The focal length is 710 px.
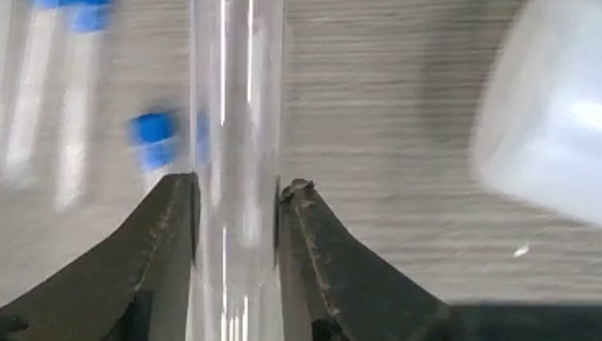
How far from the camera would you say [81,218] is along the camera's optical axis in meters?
0.256

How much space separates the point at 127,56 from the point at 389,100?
0.294ft

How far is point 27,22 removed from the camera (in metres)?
0.233

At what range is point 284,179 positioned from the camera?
243 mm

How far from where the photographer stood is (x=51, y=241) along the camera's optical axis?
0.261 m

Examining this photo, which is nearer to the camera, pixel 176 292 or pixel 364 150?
pixel 176 292

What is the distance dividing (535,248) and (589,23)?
0.090 meters

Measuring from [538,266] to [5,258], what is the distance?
7.51 inches

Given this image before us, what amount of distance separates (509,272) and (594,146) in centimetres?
8.0

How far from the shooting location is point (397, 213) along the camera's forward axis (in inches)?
9.53

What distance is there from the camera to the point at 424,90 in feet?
0.755

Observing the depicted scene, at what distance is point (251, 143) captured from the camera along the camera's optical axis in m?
0.152

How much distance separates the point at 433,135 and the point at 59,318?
0.175 m

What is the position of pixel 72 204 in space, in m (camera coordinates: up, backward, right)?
(-0.012, -0.254, -0.083)

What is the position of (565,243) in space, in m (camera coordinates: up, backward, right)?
(-0.023, -0.238, 0.085)

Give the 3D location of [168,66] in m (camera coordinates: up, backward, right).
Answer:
(0.036, -0.237, -0.045)

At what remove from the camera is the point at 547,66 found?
0.174 m

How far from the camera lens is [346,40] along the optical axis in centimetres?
22.8

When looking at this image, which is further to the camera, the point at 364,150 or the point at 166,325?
the point at 364,150

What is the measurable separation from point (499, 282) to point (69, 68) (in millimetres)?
162
